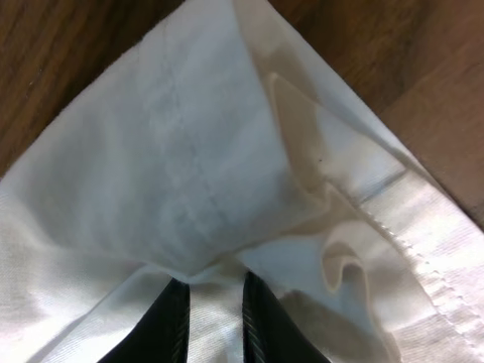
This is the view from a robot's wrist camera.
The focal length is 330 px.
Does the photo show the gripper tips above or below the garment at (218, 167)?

below

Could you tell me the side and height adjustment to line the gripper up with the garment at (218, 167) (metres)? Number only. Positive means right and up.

[0.001, 0.040]

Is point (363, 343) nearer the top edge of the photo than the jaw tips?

no

